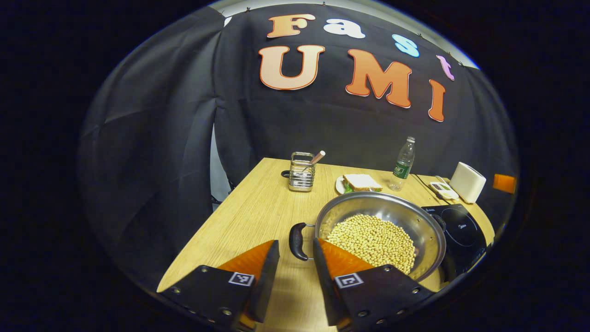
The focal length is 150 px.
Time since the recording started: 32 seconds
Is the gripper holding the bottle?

No, the bottle is standing on the table.

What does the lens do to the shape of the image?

Fisheye view with black corners

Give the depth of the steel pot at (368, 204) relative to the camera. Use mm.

305 millimetres

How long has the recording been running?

32 seconds

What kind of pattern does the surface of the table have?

Woodgrain

